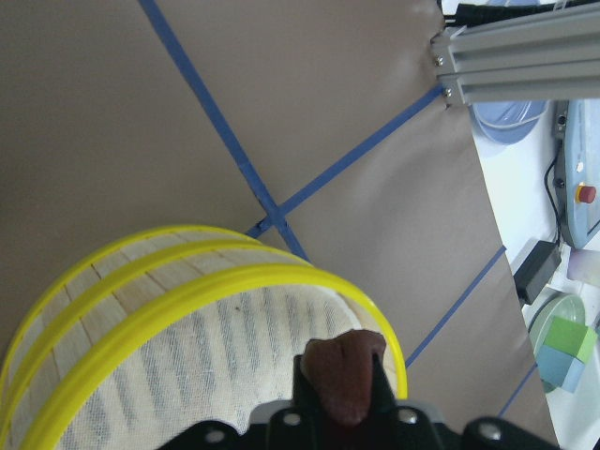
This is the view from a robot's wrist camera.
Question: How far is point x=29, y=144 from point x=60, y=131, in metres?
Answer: 0.018m.

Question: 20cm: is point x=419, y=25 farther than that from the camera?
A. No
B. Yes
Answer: B

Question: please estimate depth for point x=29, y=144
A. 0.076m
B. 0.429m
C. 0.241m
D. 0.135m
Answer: C

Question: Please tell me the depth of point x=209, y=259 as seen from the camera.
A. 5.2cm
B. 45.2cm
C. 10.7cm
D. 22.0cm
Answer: D

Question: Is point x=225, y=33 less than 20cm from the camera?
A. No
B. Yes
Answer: A

